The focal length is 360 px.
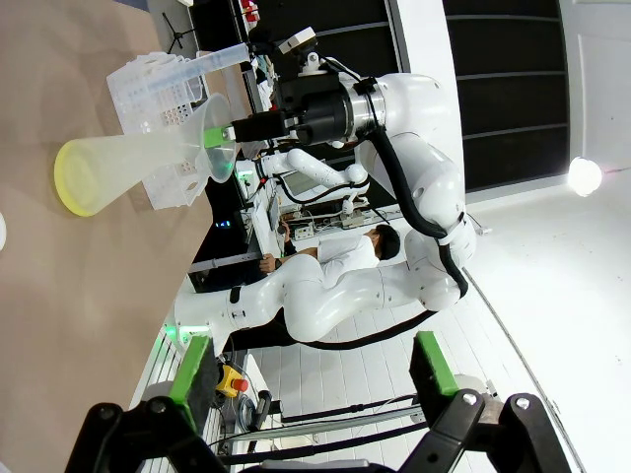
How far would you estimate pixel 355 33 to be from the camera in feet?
13.75

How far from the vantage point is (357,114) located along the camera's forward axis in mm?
425

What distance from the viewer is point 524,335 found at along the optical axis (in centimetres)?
284.5

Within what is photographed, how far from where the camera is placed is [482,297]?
11.064ft

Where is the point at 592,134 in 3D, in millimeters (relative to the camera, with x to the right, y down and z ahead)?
(4468, -1745, 4301)

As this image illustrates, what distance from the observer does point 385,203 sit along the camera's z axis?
534.8 cm

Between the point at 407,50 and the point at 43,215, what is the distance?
4.72 m

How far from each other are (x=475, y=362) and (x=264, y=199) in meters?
2.25

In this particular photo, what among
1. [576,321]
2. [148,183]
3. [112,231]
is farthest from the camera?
[576,321]

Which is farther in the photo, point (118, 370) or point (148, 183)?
point (148, 183)

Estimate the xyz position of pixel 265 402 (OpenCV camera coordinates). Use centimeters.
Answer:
(-16.7, 54.7, 113.3)

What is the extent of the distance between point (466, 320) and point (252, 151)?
8.296 feet

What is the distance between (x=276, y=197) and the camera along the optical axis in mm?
2627

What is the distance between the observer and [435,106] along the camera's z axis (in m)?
0.47

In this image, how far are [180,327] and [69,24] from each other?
2.378 ft

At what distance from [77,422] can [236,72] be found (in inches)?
96.29

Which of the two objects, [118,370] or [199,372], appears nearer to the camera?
[199,372]

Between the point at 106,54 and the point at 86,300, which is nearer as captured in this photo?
the point at 86,300

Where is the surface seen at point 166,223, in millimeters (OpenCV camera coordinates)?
(-293, -39, 663)

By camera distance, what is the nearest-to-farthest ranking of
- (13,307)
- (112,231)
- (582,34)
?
1. (13,307)
2. (112,231)
3. (582,34)

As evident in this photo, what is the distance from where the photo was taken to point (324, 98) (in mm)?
408

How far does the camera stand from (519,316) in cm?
305.7

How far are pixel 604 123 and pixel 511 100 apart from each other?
64.22 inches
